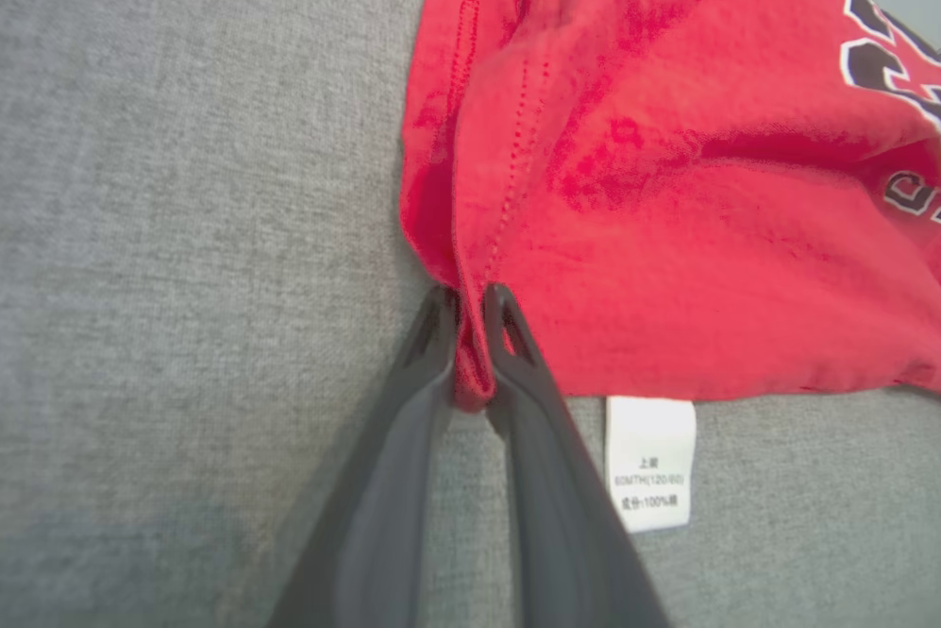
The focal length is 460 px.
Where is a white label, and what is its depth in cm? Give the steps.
Location: (647, 464)
Endpoints: (647, 530), (651, 398)
Size in the image = √((651 - 647)² + (530 - 398)²) = 132 px
Actual size ≈ 3.2 cm
Distance from the camera = focal length · actual size / size in the image = 460 · 3.2 / 132 = 11.2 cm
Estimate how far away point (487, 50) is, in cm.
13.1
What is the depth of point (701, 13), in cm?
15.4
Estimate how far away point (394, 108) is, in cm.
11.5
